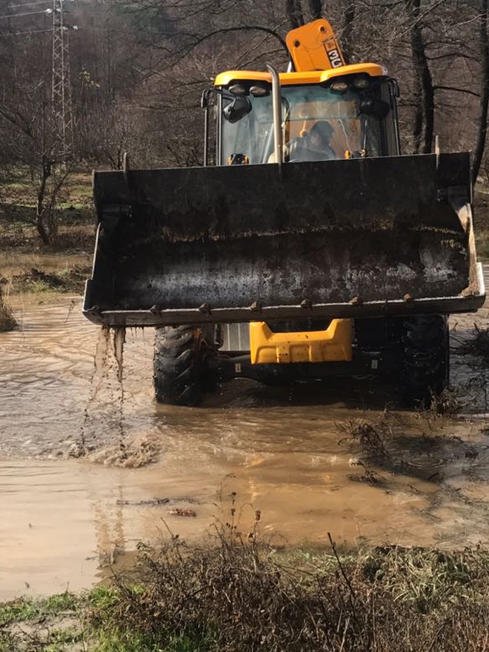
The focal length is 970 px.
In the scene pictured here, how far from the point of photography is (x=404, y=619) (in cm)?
384

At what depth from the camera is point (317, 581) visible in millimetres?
4312

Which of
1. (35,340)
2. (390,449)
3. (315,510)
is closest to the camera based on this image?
(315,510)

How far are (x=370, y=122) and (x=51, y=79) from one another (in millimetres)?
18037

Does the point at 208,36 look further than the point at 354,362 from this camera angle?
Yes

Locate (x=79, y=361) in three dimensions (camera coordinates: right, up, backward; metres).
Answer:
(-1.78, -0.38, -10.51)

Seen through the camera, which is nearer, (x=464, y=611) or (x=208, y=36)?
(x=464, y=611)

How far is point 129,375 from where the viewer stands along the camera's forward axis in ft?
32.4

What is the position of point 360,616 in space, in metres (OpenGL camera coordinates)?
(0.47, -1.17, -3.89)

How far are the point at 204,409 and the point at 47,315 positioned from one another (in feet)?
19.1

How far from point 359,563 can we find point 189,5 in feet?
63.7

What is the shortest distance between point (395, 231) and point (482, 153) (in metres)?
20.3

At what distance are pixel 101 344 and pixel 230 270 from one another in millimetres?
3468

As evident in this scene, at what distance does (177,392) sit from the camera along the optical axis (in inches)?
326

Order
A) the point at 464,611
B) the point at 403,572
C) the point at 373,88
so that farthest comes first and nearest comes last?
the point at 373,88 → the point at 403,572 → the point at 464,611

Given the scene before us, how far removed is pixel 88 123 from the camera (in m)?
25.8

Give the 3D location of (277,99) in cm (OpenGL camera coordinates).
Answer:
(26, 182, -775)

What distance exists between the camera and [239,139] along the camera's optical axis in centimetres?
868

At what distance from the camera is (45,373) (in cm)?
997

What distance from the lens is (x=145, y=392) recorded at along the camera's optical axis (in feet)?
29.8

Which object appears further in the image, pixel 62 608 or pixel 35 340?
pixel 35 340

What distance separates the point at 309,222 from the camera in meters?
7.50

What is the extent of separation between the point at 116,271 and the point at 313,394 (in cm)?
218
